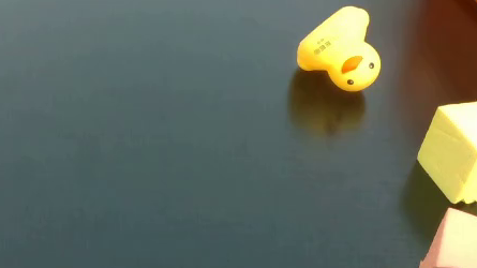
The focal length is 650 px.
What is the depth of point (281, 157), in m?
0.346
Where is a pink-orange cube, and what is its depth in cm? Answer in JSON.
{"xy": [475, 252], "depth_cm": 25.3}
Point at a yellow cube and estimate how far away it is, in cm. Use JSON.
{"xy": [473, 150], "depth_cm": 30.7}
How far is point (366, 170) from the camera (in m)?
0.342
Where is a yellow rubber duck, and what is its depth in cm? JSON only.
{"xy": [339, 49], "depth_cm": 38.0}
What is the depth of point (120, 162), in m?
0.332
